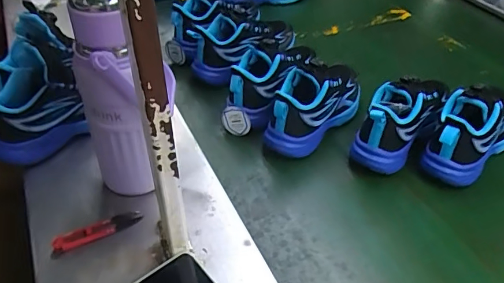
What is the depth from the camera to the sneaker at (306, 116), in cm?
69.6
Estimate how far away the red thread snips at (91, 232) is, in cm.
52.1
